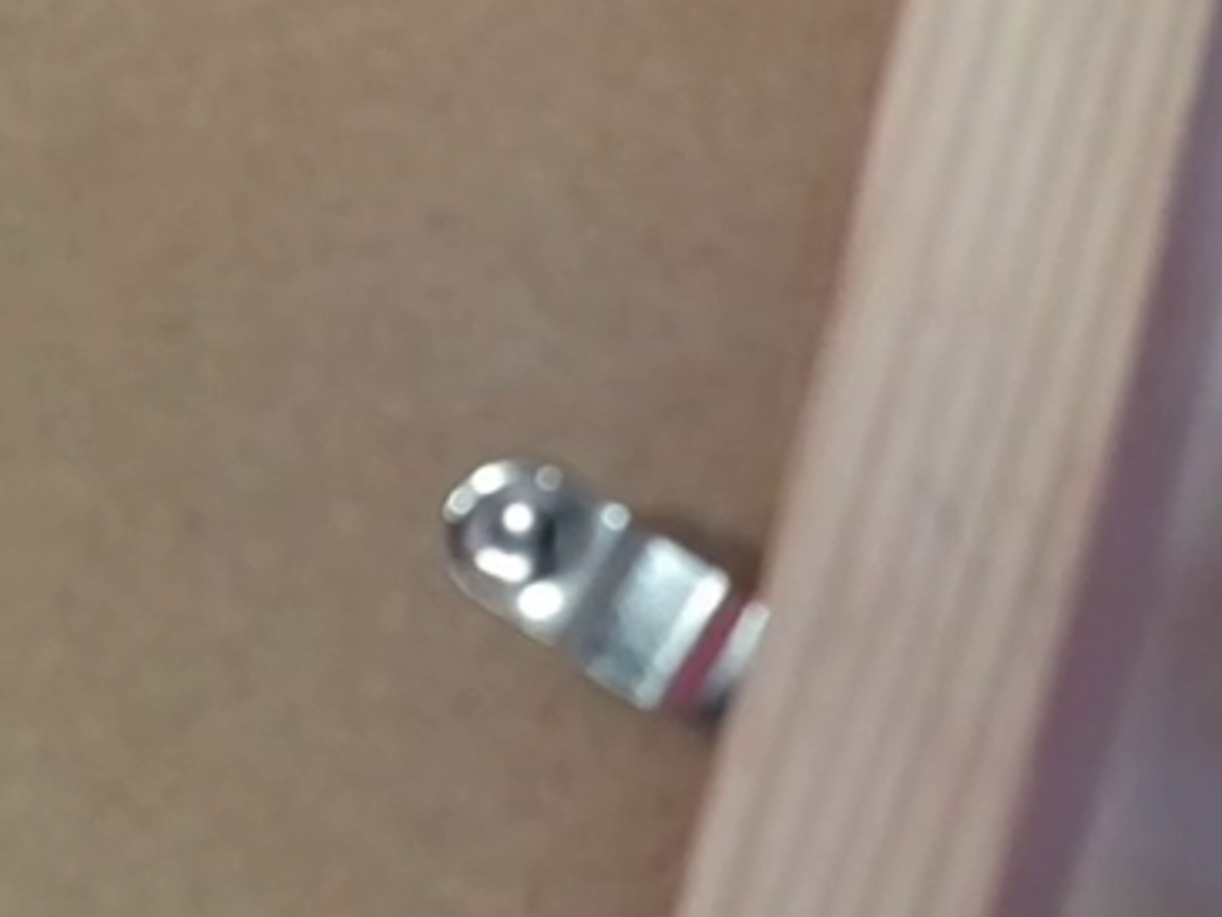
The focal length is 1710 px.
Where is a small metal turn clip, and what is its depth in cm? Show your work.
Pixel: (552, 555)
Edge pixels: (451, 494), (741, 677)
Size in the image = √((741 − 451)² + (677 − 494)²) = 343 px
Real size ≈ 2.3 cm
Depth = focal length × real size ÷ size in the image = 1710 × 2.3 ÷ 343 = 11.5 cm
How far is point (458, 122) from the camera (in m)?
0.118
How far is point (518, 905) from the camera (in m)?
0.118
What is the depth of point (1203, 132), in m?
0.111
